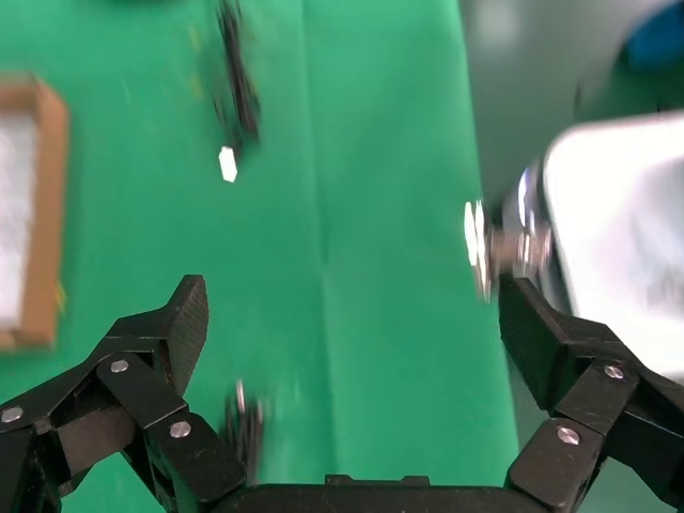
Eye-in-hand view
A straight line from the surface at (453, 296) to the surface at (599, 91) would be 25.3 cm long.
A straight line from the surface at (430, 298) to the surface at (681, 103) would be 31.4 cm long.
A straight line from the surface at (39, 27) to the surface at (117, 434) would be 54.2 cm long.
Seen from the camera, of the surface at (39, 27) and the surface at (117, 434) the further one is the surface at (39, 27).
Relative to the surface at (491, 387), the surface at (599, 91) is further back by 6.8 cm.
